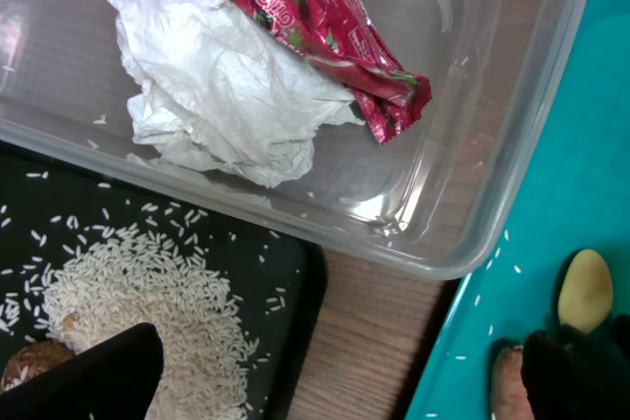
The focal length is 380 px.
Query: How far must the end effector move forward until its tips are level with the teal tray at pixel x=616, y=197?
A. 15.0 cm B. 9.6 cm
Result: A
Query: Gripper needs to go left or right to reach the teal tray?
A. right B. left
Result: A
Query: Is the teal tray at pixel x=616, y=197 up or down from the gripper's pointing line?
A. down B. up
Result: A
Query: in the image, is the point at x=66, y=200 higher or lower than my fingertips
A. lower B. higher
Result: B
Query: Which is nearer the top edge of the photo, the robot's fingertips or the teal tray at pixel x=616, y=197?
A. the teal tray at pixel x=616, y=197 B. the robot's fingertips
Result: A
